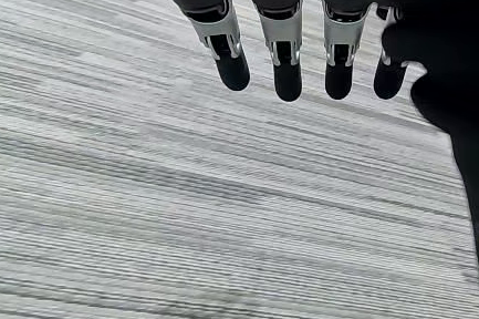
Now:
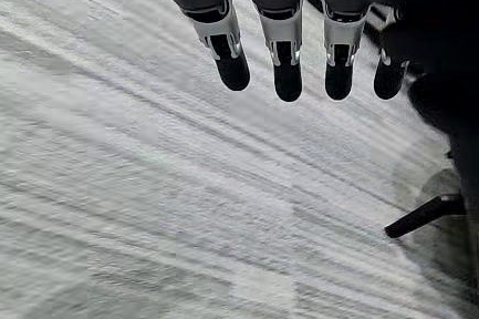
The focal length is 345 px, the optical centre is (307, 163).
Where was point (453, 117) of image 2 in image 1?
on the gripper
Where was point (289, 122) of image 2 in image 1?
[422, 174]
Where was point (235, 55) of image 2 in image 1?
on the gripper
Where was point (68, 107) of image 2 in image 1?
[271, 232]
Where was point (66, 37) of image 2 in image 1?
[242, 162]
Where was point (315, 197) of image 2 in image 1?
hidden
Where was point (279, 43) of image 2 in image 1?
on the gripper
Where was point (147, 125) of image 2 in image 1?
[324, 226]
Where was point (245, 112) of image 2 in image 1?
[384, 179]
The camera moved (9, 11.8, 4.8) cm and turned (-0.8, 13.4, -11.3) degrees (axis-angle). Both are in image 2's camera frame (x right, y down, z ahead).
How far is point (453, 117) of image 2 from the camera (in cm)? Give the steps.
In image 1: it moves with the camera, so can't triangulate
Depth by eye ≈ 6.7 cm
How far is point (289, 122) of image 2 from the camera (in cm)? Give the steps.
In image 1: (422, 174)
Lens distortion: small
With the camera's turn undone = (422, 174) rotated by (0.8, -13.4, 11.3) degrees = (334, 182)
Parallax in y = 182 - 122 = 60 px
Pixels from centre = 182 - 163 = 19 px
Depth = (focal length × move down - pixels from centre × move ahead) / parallax = (345 × 11.8 - 19 × 4.8) / 60 = (4071 - 91.2) / 60 = 3979.8 / 60 = 66.3 cm
